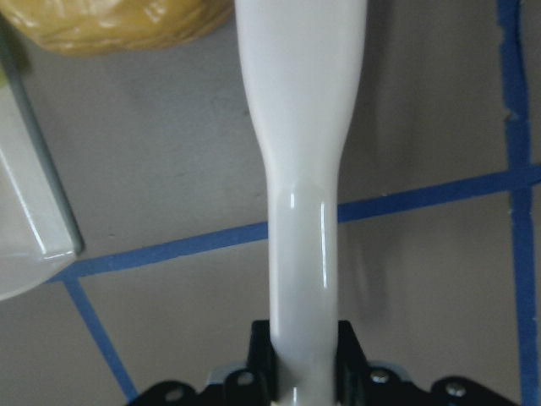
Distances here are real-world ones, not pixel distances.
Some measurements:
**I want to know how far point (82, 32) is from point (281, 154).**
About 3.3 in

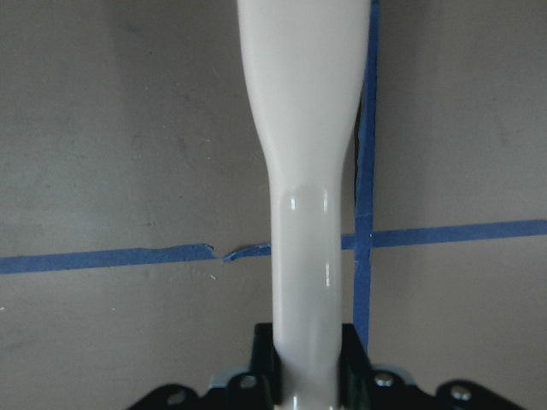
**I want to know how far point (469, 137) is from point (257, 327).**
About 5.7 in

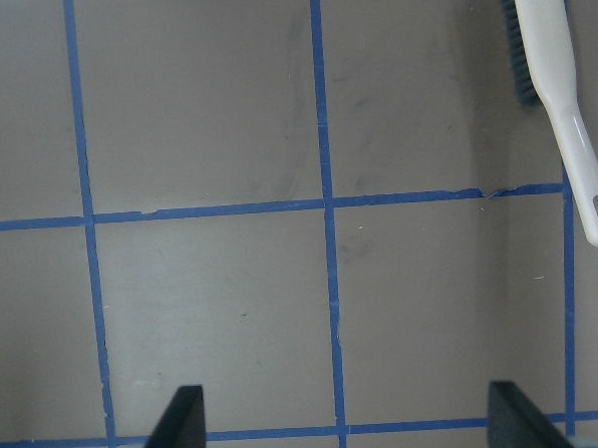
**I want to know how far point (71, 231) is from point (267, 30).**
About 11.2 in

